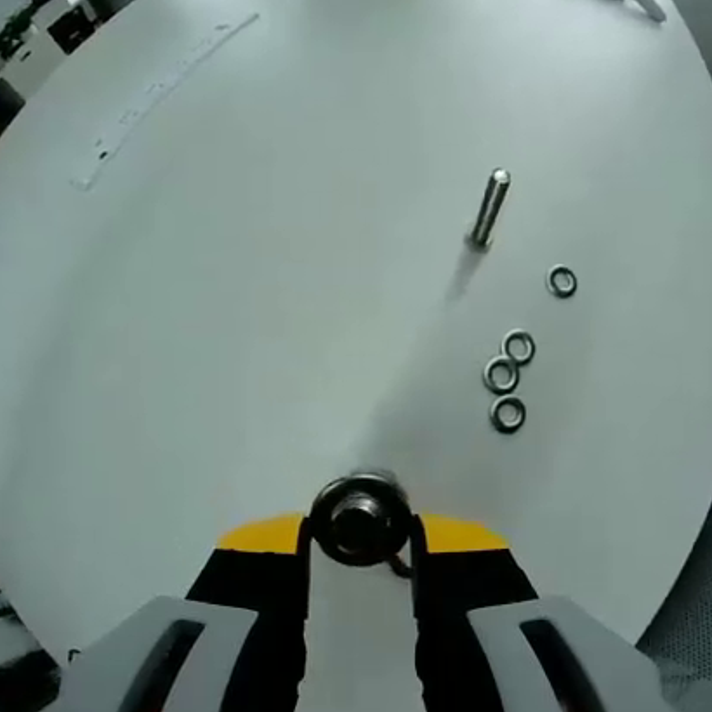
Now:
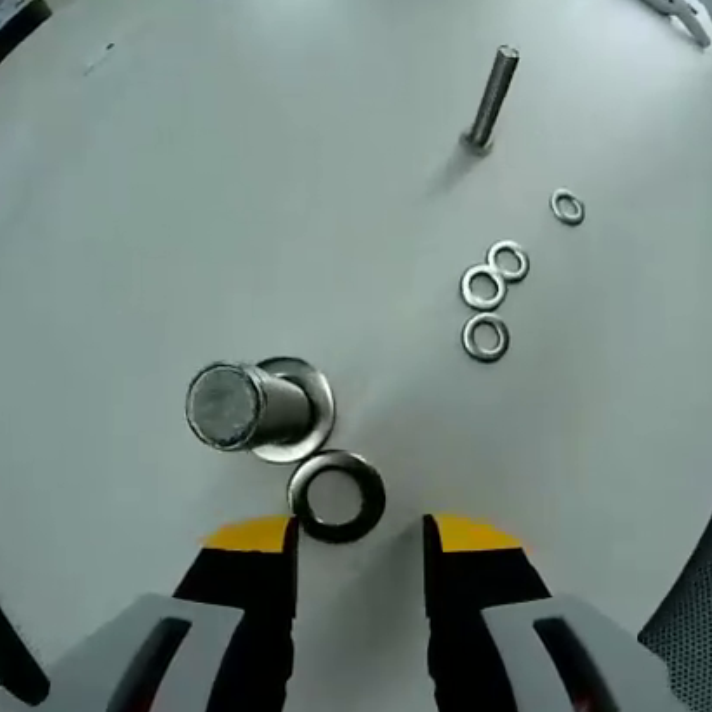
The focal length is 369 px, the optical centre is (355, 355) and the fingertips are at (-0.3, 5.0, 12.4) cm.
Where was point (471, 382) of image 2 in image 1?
[500, 449]
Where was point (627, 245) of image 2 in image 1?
[616, 299]
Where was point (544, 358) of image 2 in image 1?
[556, 417]
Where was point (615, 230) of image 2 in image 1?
[605, 288]
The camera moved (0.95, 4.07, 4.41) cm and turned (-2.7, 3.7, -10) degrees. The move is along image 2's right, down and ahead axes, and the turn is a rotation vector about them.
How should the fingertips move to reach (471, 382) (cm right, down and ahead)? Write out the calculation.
Match in image 1: (500, 449)
Lens distortion: too large to triangulate
Depth ~ 13.6 cm
Right of the camera ~ 4.4 cm
Down from the camera ~ 1.1 cm
Offset = (right, down, depth) - fingertips = (4.4, 1.1, 13.6) - (-0.3, 5.0, 12.4) = (4.7, -3.9, 1.2) cm
Between the fingers? no
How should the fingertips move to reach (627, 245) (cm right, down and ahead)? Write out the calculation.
Match in image 1: (616, 299)
Lens distortion: too large to triangulate
Depth ~ 14.4 cm
Right of the camera ~ 13.9 cm
Down from the camera ~ -5.6 cm
Offset = (right, down, depth) - fingertips = (13.9, -5.6, 14.4) - (-0.3, 5.0, 12.4) = (14.2, -10.6, 2.0) cm
Between the fingers? no
